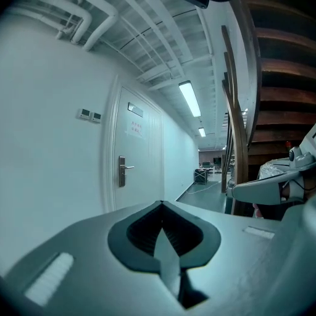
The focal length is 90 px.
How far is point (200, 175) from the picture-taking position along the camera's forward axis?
371.2 cm

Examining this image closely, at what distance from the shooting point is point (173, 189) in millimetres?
2039

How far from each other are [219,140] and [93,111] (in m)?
4.806

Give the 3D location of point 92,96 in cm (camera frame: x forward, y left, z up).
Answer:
(64.3, 58.8, 54.0)

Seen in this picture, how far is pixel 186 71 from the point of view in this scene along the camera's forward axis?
3.710 ft

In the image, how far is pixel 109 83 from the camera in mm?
765

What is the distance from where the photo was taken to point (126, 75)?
36.82 inches

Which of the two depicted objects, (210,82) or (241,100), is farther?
(241,100)

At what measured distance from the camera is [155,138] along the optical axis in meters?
1.478

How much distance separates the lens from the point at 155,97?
59.32 inches

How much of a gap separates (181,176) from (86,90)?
99.29 inches

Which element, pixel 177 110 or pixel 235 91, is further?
pixel 177 110

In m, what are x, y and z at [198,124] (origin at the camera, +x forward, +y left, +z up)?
(3.193, -1.533, 1.268)

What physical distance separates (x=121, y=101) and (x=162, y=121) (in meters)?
0.912

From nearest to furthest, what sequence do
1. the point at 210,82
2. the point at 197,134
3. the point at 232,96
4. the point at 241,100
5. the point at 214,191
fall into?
the point at 232,96
the point at 210,82
the point at 241,100
the point at 214,191
the point at 197,134

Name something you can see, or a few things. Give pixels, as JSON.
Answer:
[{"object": "dark wooden staircase", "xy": [284, 74]}]

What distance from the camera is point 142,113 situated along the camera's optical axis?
1.236m

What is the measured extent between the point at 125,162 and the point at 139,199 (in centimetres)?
52.0
